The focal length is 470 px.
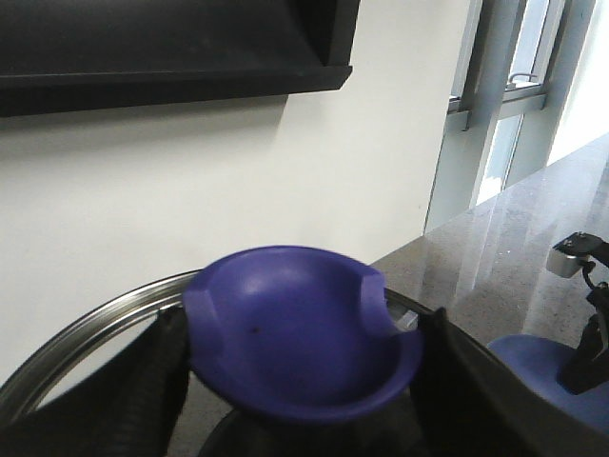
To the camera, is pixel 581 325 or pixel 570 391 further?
pixel 581 325

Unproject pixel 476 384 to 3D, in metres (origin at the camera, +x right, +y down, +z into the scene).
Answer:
(0.029, 0.030, 0.081)

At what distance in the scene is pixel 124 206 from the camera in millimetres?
391

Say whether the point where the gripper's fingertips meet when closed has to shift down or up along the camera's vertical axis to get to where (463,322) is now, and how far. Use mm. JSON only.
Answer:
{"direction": "down", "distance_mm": 118}

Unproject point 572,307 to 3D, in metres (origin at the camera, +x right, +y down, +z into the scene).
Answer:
(0.390, 0.142, 0.691)

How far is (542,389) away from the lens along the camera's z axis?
0.467m

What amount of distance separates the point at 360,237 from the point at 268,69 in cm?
38.4

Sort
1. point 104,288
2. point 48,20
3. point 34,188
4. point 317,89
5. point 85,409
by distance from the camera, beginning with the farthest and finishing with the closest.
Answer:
point 317,89 > point 104,288 > point 34,188 > point 48,20 > point 85,409

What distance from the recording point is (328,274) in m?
0.136

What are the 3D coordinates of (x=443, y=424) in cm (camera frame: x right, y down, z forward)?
(2.8, 4.3, 9.5)

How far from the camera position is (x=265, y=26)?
15.13 inches

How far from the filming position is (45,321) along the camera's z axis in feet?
1.208

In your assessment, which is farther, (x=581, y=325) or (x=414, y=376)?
(x=581, y=325)

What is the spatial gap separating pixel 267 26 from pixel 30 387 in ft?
1.054

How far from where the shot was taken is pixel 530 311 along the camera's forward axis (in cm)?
67.1

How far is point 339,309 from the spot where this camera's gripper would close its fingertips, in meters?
0.017

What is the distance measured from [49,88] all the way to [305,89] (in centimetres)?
21.9

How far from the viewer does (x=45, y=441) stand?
2.38 inches

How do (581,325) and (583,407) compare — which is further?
(581,325)

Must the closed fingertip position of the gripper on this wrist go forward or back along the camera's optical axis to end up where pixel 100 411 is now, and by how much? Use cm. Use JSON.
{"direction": "back", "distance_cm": 4.8}

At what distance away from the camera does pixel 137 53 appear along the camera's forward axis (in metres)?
0.299

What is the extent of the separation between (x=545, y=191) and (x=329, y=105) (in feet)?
2.675

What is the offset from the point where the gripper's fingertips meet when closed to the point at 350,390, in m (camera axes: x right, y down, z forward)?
(0.011, 0.009, -0.008)

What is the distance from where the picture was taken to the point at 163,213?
0.423m

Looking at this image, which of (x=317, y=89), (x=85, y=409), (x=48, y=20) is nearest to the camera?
(x=85, y=409)

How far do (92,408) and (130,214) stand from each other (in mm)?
349

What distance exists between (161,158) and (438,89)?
0.482 metres
